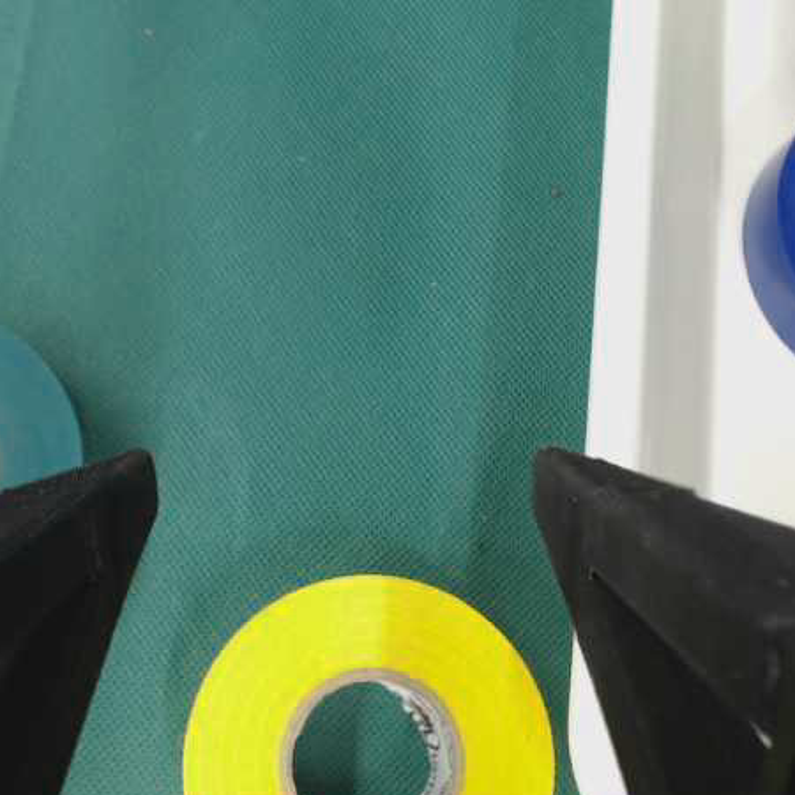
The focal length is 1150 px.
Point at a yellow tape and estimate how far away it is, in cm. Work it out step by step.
Location: (248, 725)
Endpoints: (198, 693), (539, 691)
Apparent size = sqrt((539 - 198)^2 + (693 - 691)^2) = 341 px
Actual size ≈ 6.8 cm
Depth = focal length * actual size / apparent size = 1150 * 6.8 / 341 = 22.9 cm
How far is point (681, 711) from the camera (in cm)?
12.2
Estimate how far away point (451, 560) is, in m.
0.253
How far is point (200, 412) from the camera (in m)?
0.255
